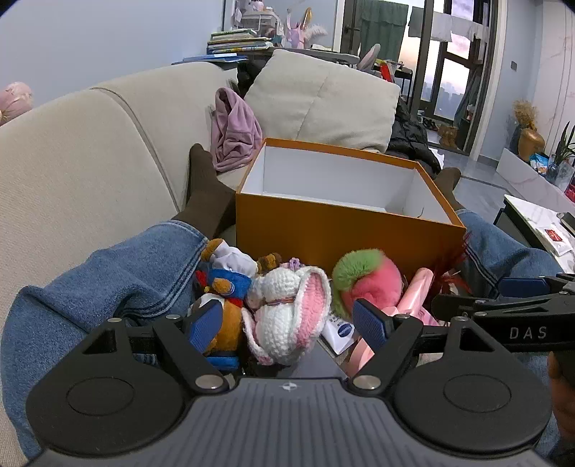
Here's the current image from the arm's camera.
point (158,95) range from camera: 44.7 cm.
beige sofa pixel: (90,162)
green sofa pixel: Not in the image.
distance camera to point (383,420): 4.5 cm.
